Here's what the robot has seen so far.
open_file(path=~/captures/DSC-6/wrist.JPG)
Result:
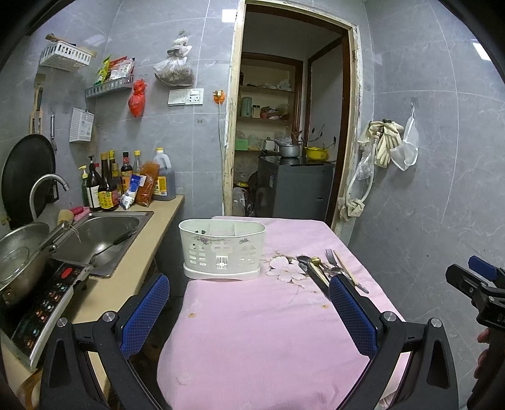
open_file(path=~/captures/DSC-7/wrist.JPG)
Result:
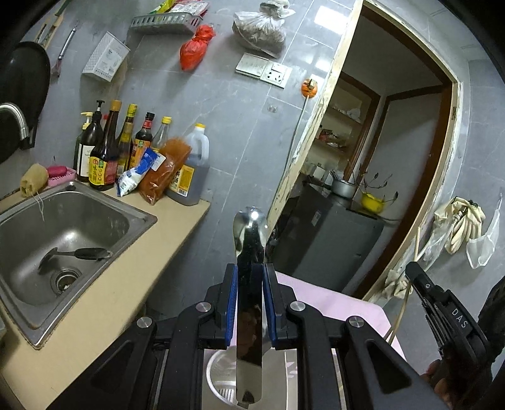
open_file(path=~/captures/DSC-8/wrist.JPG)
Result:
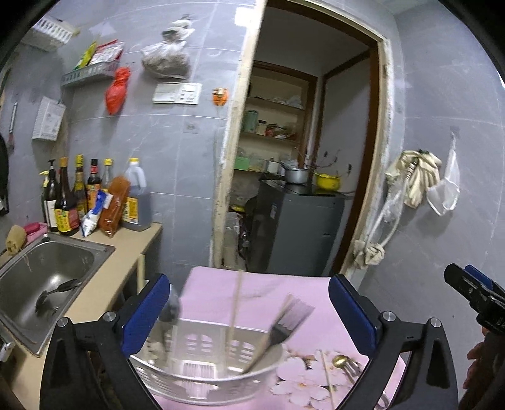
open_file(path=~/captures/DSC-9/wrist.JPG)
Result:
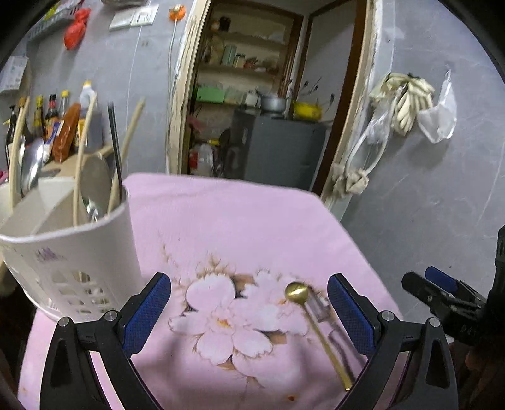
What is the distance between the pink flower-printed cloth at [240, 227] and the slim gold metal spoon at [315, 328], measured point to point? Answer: Between the pink flower-printed cloth at [240, 227] and the slim gold metal spoon at [315, 328], the distance is 18.0 cm.
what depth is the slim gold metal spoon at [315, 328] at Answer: The distance from the camera to the slim gold metal spoon at [315, 328] is 17.6 cm.
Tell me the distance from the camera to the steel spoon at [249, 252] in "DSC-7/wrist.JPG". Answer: By my estimate, the steel spoon at [249, 252] in "DSC-7/wrist.JPG" is 11.4 cm from the camera.
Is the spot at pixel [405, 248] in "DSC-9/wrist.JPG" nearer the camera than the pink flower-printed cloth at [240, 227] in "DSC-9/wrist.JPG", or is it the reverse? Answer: Between the spot at pixel [405, 248] in "DSC-9/wrist.JPG" and the pink flower-printed cloth at [240, 227] in "DSC-9/wrist.JPG", the one closer to the camera is the pink flower-printed cloth at [240, 227] in "DSC-9/wrist.JPG".
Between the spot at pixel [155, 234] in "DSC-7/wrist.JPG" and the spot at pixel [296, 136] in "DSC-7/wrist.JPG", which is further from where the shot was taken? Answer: For the spot at pixel [296, 136] in "DSC-7/wrist.JPG" versus the spot at pixel [155, 234] in "DSC-7/wrist.JPG", the deeper object is the spot at pixel [296, 136] in "DSC-7/wrist.JPG".
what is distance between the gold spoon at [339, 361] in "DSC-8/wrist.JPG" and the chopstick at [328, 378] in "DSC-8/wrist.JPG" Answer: Measured point to point, the gold spoon at [339, 361] in "DSC-8/wrist.JPG" and the chopstick at [328, 378] in "DSC-8/wrist.JPG" are 4.6 cm apart.
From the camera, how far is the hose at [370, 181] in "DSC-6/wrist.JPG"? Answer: From where the picture was taken, the hose at [370, 181] in "DSC-6/wrist.JPG" is about 93.3 cm away.
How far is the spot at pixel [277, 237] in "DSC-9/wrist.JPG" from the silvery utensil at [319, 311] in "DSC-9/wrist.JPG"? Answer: Measured point to point, the spot at pixel [277, 237] in "DSC-9/wrist.JPG" and the silvery utensil at [319, 311] in "DSC-9/wrist.JPG" are 13.2 cm apart.
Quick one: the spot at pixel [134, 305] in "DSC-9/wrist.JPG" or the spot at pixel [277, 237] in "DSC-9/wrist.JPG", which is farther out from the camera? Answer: Looking at the spot at pixel [277, 237] in "DSC-9/wrist.JPG" and the spot at pixel [134, 305] in "DSC-9/wrist.JPG", the one further back is the spot at pixel [277, 237] in "DSC-9/wrist.JPG".
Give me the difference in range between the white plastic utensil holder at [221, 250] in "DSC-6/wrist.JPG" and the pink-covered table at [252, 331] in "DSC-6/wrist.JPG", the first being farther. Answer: Relative to the pink-covered table at [252, 331] in "DSC-6/wrist.JPG", the white plastic utensil holder at [221, 250] in "DSC-6/wrist.JPG" is further back by 8.8 cm.
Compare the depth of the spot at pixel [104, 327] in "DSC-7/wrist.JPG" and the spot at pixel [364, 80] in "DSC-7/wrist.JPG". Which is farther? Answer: For the spot at pixel [104, 327] in "DSC-7/wrist.JPG" versus the spot at pixel [364, 80] in "DSC-7/wrist.JPG", the deeper object is the spot at pixel [364, 80] in "DSC-7/wrist.JPG".
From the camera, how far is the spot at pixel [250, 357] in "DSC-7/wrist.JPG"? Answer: Relative to the camera, the spot at pixel [250, 357] in "DSC-7/wrist.JPG" sits at a depth of 8.9 cm.
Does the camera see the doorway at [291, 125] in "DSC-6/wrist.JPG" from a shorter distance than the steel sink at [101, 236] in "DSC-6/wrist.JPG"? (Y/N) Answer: N
